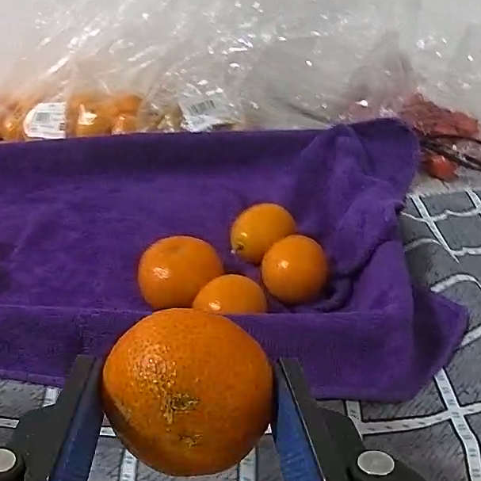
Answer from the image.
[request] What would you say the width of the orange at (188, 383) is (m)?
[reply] 0.039
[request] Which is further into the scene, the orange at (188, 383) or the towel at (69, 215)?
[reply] towel
